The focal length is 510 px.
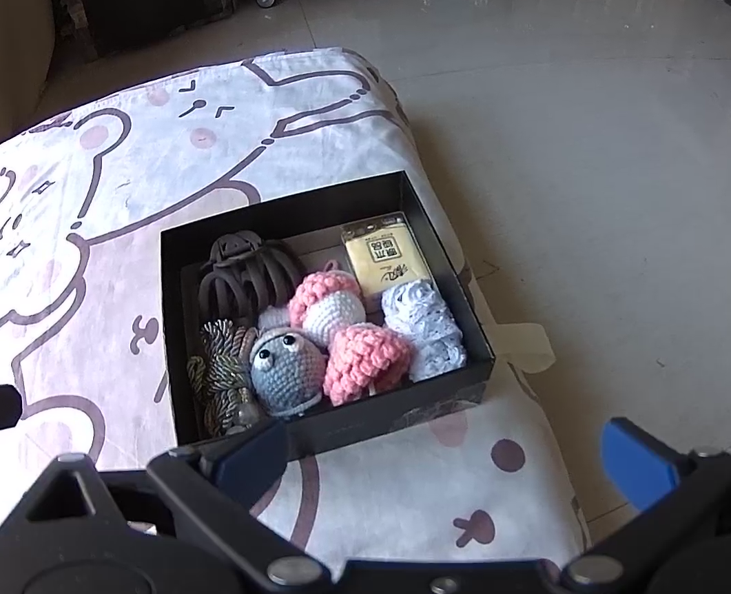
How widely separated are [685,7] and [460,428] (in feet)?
5.200

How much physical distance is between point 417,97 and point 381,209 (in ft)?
1.763

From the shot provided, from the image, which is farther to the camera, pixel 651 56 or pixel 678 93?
pixel 651 56

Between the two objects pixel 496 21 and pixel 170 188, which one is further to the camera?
pixel 496 21

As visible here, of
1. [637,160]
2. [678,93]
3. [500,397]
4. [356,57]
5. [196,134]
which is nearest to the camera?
[500,397]

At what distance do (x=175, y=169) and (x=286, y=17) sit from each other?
80.7cm

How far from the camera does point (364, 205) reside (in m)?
0.416

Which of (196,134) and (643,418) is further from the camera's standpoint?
(196,134)

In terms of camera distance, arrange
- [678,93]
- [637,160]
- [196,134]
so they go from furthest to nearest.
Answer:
[678,93] → [637,160] → [196,134]

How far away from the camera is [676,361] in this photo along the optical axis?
1.768ft

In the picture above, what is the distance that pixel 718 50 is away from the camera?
1015 millimetres

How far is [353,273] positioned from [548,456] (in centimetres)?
20.2

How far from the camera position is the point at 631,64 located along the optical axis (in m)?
0.941

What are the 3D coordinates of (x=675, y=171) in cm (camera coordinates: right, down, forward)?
(51.5, -21.7, 73.3)

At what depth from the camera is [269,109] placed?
57.9cm

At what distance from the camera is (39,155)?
58.5cm

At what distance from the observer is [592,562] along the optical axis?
0.174ft

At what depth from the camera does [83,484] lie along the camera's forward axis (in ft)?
0.245

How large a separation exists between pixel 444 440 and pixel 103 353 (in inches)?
11.47

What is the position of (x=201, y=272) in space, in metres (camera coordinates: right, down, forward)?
(-0.129, -0.019, 0.389)

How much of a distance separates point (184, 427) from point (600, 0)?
1.470 meters

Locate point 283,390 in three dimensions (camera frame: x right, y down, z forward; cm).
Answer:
(-5.4, 6.0, 32.6)

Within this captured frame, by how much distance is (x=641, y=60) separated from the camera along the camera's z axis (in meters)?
0.958
